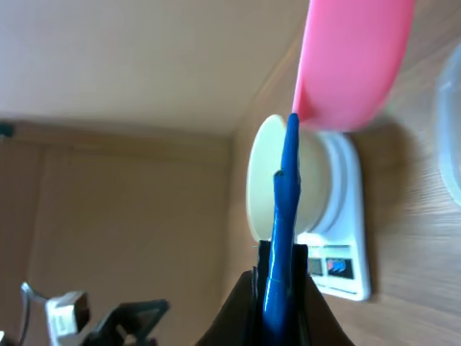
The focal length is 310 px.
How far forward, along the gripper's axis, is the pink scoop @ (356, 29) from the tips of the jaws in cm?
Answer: around 5.1 cm
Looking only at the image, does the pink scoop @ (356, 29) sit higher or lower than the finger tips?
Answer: higher
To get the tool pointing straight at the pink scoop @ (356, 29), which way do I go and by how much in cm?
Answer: 2.8 cm to the right, 7.2 cm up
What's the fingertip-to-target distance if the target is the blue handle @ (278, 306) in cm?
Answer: around 2.5 cm
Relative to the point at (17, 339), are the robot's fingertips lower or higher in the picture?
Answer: higher
